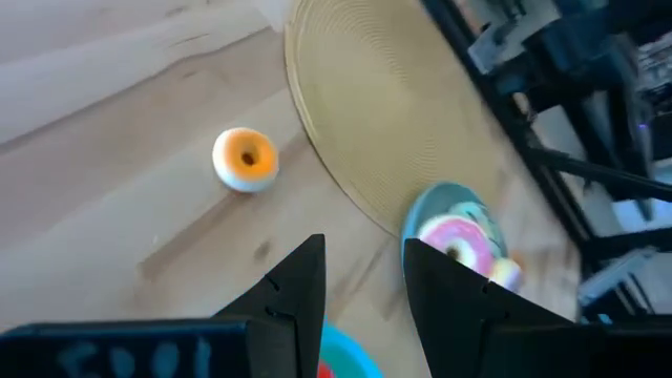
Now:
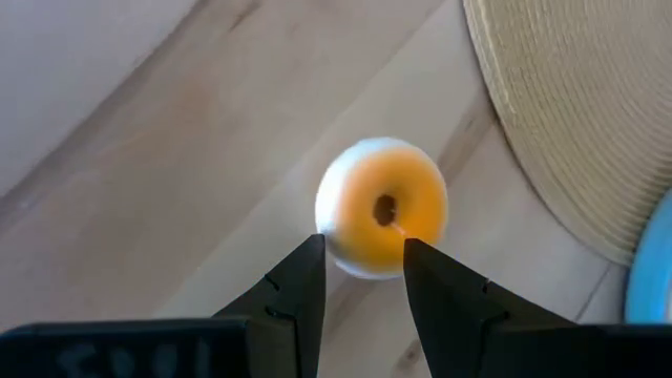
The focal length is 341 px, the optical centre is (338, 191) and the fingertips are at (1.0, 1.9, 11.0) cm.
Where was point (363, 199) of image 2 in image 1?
[235, 150]
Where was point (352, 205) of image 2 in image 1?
[230, 152]
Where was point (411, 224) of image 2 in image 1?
[260, 165]
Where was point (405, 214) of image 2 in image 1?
[257, 161]
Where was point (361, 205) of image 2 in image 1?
[235, 153]
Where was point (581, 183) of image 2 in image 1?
[365, 185]
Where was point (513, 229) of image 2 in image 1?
[325, 201]
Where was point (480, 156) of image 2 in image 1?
[301, 161]
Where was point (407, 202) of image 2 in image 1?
[256, 157]
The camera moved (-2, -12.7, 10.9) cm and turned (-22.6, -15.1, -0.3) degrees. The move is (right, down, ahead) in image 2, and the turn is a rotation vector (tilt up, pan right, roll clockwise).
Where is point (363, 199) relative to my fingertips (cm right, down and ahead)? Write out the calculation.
Match in image 1: (235, 150)
Lens distortion: small
Corrected for the turn = (235, 150) rotated by (22.6, 15.1, 0.3) degrees = (322, 3)
Parallax in y = 3 - 199 = -196 px
Pixels from centre = 3 - 191 = -188 px
Depth = (focal length * move down - pixels from centre * move ahead) / parallax = (341 * (-12.7) - (-188) * 10.9) / (-196) = (-4330.7 - (-2049.2)) / (-196) = -2281.5 / (-196) = 11.6 cm
Right of the camera = (x - centre x) * depth / focal length = (363 - 338) * 11.6 / 341 = 0.9 cm
Down from the camera = (y - centre y) * depth / focal length = (199 - 191) * 11.6 / 341 = 0.3 cm
From the fingertips = (right, down, depth) - fingertips = (0.9, 0.3, 11.6) - (1.0, 1.9, 11.0) = (-0.1, -1.6, 0.6) cm
If I closed now, would that point be between the fingertips? maybe
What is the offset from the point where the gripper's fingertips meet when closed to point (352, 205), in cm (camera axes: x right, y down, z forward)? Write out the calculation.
Match in image 1: (230, 152)
Lens distortion: small
Corrected for the turn = (230, 152) rotated by (22.6, 15.1, 0.3) degrees = (317, 6)
Parallax in y = 6 - 205 = -199 px
Pixels from centre = 6 - 191 = -185 px
Depth = (focal length * move down - pixels from centre * move ahead) / parallax = (341 * (-12.7) - (-185) * 10.9) / (-199) = (-4330.7 - (-2016.5)) / (-199) = -2314.2 / (-199) = 11.6 cm
Right of the camera = (x - centre x) * depth / focal length = (352 - 338) * 11.6 / 341 = 0.5 cm
Down from the camera = (y - centre y) * depth / focal length = (205 - 191) * 11.6 / 341 = 0.5 cm
From the fingertips = (right, down, depth) - fingertips = (0.5, 0.5, 11.6) - (1.0, 1.9, 11.0) = (-0.5, -1.4, 0.6) cm
If I closed now, would that point be between the fingertips? maybe
